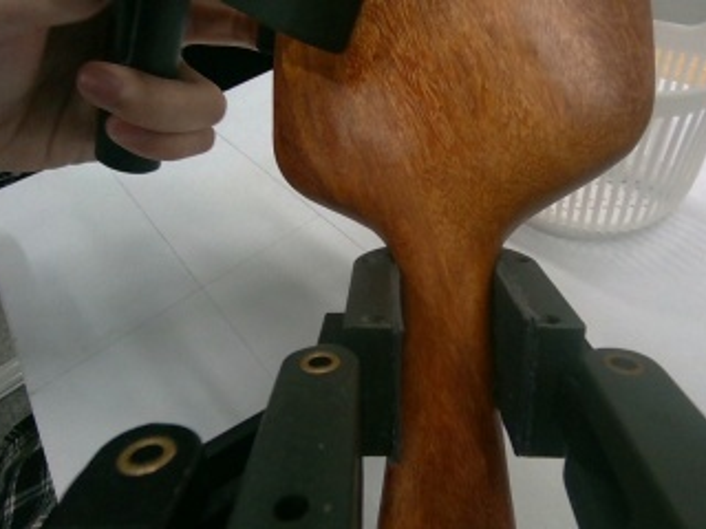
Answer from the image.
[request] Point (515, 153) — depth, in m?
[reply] 0.080 m
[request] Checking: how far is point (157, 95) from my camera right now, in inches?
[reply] 7.0 in
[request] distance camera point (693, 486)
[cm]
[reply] 4.5 cm
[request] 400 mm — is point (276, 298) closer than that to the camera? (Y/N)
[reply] Y
